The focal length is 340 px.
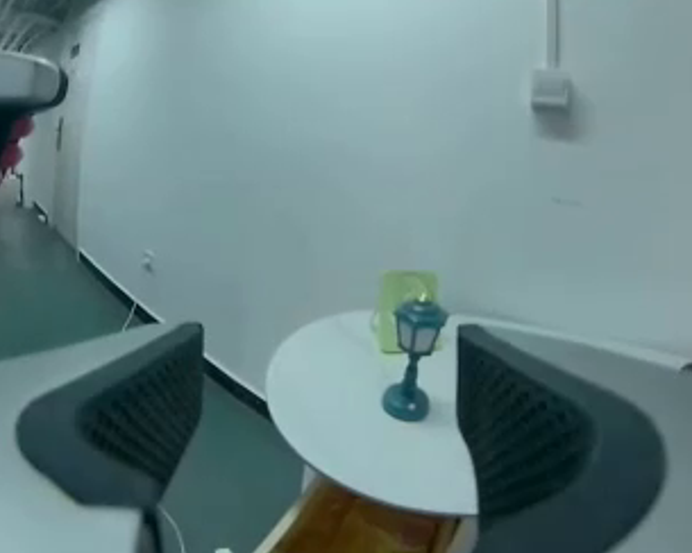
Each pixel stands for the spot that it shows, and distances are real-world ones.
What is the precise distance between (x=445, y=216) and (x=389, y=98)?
385 mm

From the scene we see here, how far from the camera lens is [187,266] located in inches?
62.68

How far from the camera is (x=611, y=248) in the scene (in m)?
0.737

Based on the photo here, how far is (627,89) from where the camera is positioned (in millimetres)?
607

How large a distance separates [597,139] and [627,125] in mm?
80

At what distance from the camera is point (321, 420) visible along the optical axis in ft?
1.746

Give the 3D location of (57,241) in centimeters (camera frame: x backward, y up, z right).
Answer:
(-259.4, 13.0, -263.7)

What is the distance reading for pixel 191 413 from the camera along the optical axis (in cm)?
9.6

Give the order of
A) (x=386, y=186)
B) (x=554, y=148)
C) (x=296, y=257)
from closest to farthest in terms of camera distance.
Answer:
(x=554, y=148) < (x=386, y=186) < (x=296, y=257)

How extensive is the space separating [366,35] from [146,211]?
1.536 metres

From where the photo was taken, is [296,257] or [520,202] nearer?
[520,202]

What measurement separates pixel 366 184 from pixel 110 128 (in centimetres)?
199.7

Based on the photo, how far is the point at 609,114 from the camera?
648 millimetres

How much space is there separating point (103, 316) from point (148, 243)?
58.0 cm

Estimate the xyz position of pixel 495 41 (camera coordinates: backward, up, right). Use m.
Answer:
(-0.717, 0.585, 0.418)

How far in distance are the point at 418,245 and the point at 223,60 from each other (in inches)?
44.74

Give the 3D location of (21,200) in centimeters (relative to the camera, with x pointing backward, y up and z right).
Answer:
(-328.7, 62.6, -415.8)

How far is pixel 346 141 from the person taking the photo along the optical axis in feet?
3.324

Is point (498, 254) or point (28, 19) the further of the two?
point (28, 19)

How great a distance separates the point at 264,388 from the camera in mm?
1474

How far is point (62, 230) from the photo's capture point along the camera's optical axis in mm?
2674

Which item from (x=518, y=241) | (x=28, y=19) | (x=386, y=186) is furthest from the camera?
(x=28, y=19)

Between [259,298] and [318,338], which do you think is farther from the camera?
[259,298]
